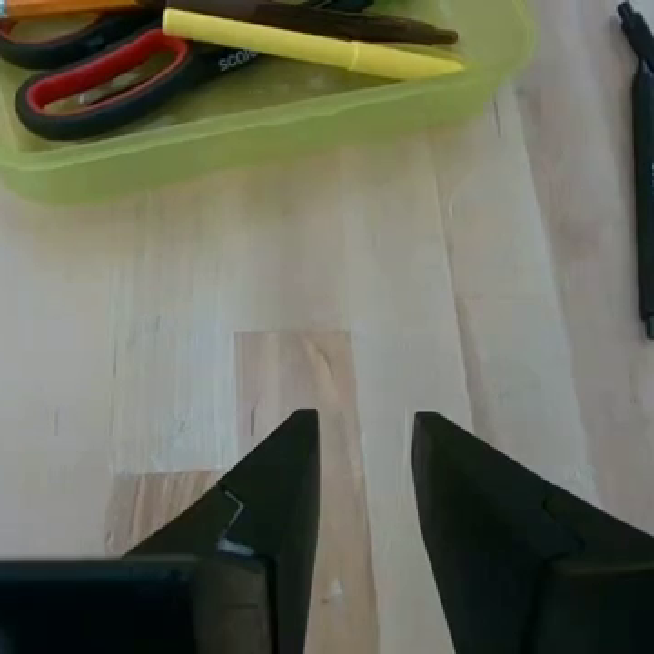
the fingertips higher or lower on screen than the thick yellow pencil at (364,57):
lower
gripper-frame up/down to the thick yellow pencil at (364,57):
80 millimeters up
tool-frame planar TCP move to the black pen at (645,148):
145 millimeters right, 44 millimeters up
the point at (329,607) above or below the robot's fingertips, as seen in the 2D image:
below
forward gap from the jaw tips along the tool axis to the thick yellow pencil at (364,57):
169 millimeters
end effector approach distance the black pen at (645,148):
191 millimeters
